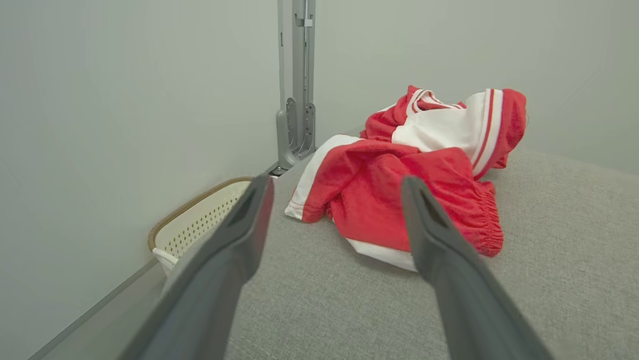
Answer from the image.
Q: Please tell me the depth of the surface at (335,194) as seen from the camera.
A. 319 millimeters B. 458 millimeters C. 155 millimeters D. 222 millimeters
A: A. 319 millimeters
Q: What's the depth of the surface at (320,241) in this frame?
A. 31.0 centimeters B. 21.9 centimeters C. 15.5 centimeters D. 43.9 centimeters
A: A. 31.0 centimeters
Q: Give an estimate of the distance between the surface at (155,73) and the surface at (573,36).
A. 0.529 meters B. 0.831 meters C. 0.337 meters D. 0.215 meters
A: B. 0.831 meters
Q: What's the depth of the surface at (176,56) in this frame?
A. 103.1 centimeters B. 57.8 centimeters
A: B. 57.8 centimeters
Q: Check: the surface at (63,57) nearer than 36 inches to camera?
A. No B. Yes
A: B. Yes
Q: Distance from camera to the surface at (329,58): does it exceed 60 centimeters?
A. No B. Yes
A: B. Yes
